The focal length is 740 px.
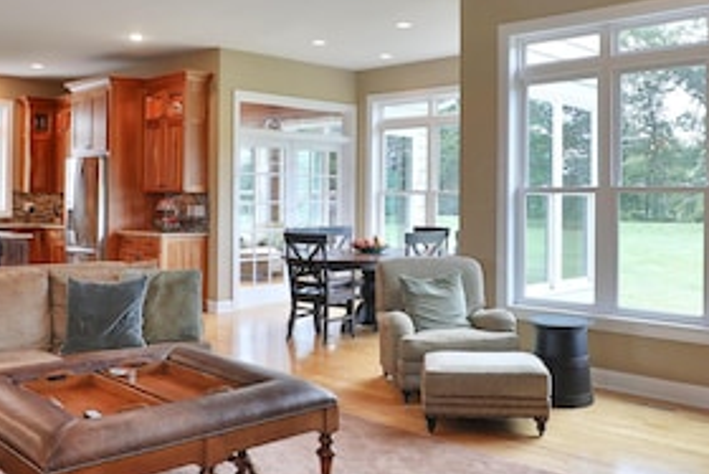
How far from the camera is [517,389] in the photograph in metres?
4.20

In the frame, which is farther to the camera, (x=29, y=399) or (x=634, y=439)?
(x=634, y=439)

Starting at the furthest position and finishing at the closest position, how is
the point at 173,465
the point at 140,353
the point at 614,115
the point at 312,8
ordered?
1. the point at 312,8
2. the point at 614,115
3. the point at 140,353
4. the point at 173,465

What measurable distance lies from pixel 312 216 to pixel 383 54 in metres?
2.30

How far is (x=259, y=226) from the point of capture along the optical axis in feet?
29.8

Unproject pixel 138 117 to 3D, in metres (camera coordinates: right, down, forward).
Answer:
(-2.63, -1.46, 8.81)

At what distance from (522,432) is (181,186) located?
5295 millimetres

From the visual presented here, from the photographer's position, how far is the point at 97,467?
2415 mm

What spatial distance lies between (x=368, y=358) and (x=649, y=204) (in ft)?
8.17

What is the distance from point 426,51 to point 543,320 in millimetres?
4600

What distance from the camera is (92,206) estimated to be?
901 centimetres

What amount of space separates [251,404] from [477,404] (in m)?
1.78

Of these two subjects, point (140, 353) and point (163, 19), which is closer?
point (140, 353)

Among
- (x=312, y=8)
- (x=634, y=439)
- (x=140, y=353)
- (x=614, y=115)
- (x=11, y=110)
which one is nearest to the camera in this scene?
(x=140, y=353)

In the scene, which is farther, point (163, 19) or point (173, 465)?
point (163, 19)

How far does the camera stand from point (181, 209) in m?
8.91

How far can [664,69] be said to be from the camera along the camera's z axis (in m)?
4.99

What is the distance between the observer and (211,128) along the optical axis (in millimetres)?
8392

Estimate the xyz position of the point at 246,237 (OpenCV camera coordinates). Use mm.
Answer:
(-1311, -22, 8924)

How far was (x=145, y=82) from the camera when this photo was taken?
871cm

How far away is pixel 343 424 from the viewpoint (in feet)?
14.5

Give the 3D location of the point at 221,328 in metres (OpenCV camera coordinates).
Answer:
(-1.33, 0.89, 7.42)

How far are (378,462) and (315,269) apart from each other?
3.16 m
